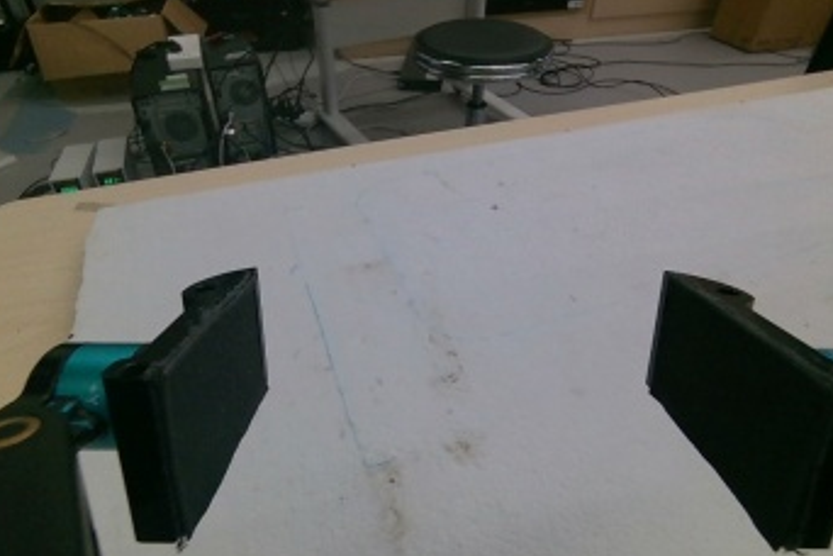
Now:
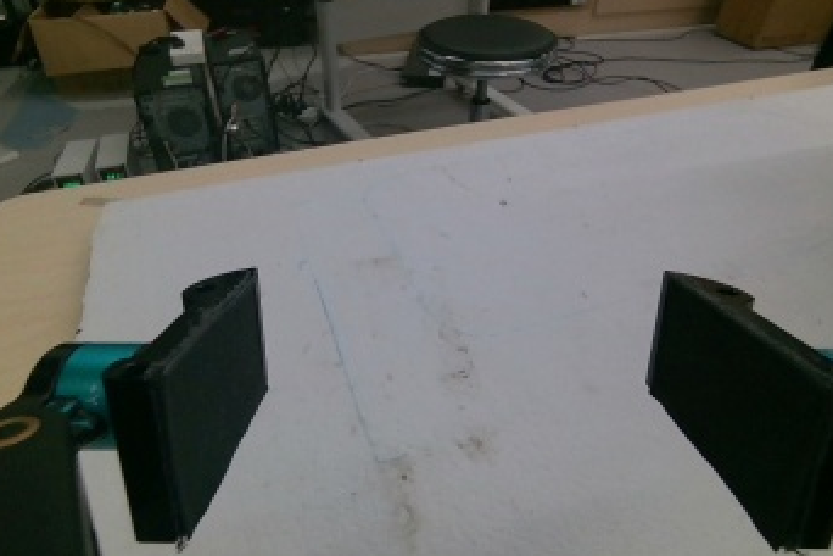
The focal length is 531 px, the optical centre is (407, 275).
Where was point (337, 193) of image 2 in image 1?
[329, 198]
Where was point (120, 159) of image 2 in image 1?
[117, 164]
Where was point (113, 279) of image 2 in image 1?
[105, 284]
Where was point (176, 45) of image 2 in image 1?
[173, 49]
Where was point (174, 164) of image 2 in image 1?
[171, 169]
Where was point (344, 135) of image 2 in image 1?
[341, 139]
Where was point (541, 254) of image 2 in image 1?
[532, 258]
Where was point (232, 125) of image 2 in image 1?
[229, 129]
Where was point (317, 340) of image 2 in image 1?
[308, 344]
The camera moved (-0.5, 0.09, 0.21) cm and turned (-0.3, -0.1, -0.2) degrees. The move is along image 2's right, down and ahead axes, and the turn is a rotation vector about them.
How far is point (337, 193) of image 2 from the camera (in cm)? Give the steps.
Match in image 1: (329, 198)
Lens distortion: small
Corrected for the turn = (329, 198) rotated by (0.3, 0.1, 0.2) degrees = (330, 195)
Parallax in x = 330 − 337 = -7 px, too small to triangulate
Depth by eye ≈ 39.5 cm
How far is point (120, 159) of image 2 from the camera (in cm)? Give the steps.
Match in image 1: (117, 164)
Lens distortion: small
Corrected for the turn = (117, 164) rotated by (0.3, 0.1, 0.2) degrees = (118, 160)
Parallax in x = 118 − 120 = -2 px, too small to triangulate
Depth by eye ≈ 146.2 cm
